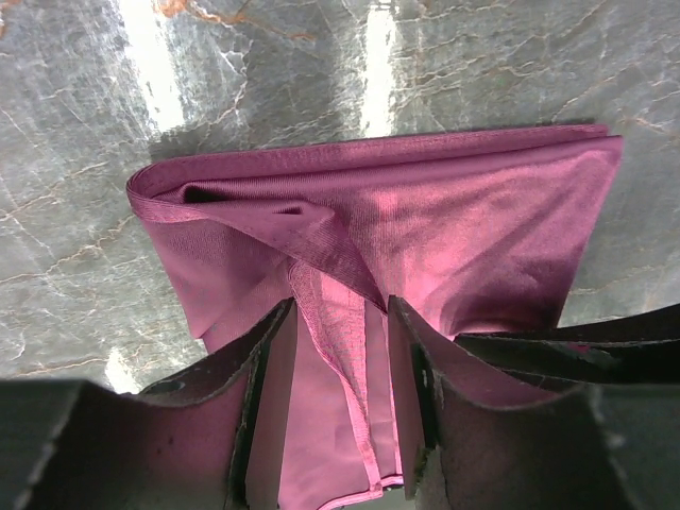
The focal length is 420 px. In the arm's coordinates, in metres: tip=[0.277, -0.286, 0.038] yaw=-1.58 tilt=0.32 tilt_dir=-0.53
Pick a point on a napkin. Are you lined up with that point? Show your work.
Napkin: at (425, 223)
Where the gripper would land: (336, 287)
Offset right in the picture: about 0.037 m
Offset up in the picture: about 0.017 m
Picture right, in the arm's axes = (cos(yaw), sin(yaw)) = (cos(-1.58), sin(-1.58)) = (-0.009, -1.000)
Picture up, in the arm's axes = (-sin(yaw), cos(yaw)) = (1.000, -0.009)
Move = offset right * picture right + offset up * picture up = 0.037 * (-0.009, -1.000) + 0.017 * (1.000, -0.009) = (0.017, -0.037) m
Target = tip + move = (0.277, -0.286) + (0.017, -0.037) = (0.294, -0.323) m
Length of the move = sqrt(0.017^2 + (-0.037)^2) = 0.041 m
Lined up (within 0.02 m)? 0.041 >= 0.02, so no
